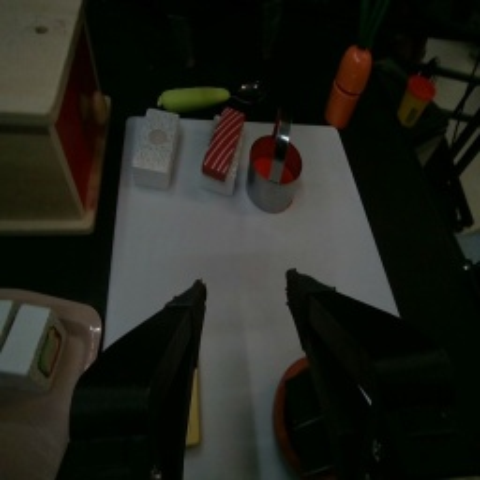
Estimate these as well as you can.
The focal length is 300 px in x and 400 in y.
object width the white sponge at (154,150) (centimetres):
4.4
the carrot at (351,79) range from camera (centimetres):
37.1
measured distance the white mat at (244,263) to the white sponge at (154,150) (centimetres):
13.0
